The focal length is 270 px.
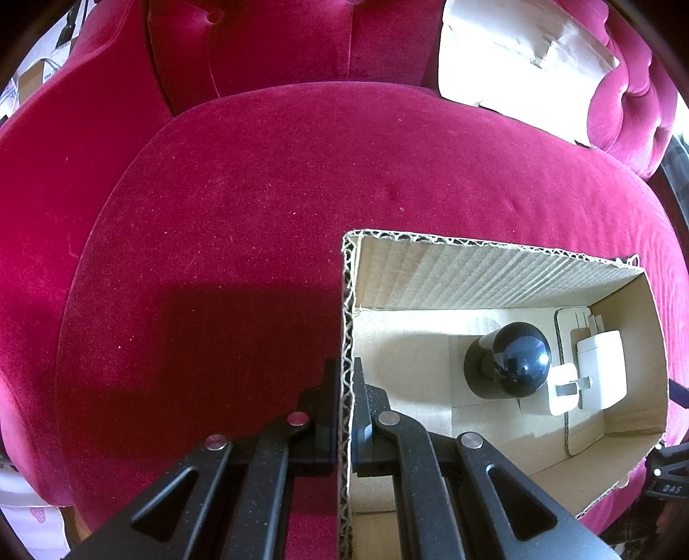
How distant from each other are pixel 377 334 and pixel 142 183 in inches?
11.30

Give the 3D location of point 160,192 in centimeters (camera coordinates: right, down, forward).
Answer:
(-17.8, -9.6, 20.5)

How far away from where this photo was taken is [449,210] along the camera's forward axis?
0.181 meters

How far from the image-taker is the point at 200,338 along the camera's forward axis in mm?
154

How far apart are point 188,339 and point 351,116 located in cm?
25.2

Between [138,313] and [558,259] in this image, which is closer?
[558,259]

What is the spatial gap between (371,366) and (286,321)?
0.058 m

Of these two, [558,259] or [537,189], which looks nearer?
[558,259]

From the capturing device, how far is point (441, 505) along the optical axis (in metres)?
0.041

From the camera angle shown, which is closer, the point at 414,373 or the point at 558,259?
the point at 558,259

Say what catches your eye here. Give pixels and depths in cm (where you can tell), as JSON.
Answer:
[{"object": "crumpled white paper sheet", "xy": [516, 56]}, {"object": "white plug adapter", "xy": [598, 370]}, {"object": "red cushion", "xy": [215, 215], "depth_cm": 18.9}, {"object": "open cardboard box", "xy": [486, 275], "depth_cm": 12.7}]

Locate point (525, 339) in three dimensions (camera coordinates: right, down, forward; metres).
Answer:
(0.098, 0.027, 0.113)

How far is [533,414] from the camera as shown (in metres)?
0.125

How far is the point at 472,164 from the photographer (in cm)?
19.8

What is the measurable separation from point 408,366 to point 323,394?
0.076m

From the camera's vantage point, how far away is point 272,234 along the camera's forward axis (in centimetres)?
17.9

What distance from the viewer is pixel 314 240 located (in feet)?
0.579

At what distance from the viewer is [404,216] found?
181 mm
